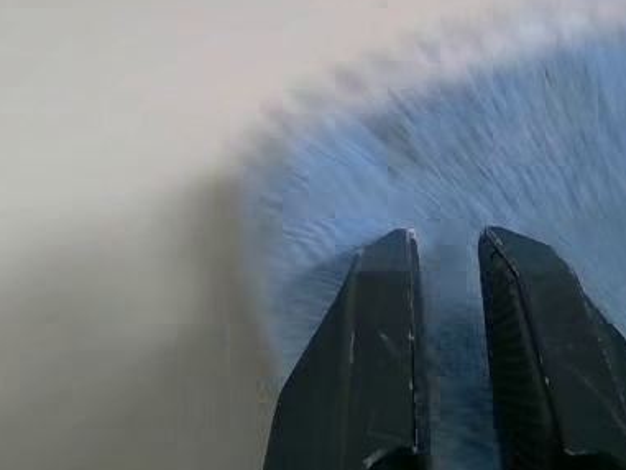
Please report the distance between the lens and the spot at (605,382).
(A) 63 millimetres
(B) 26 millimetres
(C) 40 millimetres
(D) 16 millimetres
A

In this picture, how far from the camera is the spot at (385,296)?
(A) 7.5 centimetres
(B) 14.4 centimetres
A

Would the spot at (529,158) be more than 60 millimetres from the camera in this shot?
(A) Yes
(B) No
A

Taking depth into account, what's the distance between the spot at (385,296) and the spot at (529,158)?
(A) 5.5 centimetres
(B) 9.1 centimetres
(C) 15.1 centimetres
A

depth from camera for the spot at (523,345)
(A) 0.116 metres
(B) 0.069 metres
B

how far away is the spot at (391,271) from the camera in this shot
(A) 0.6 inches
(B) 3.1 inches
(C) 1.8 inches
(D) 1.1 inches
B

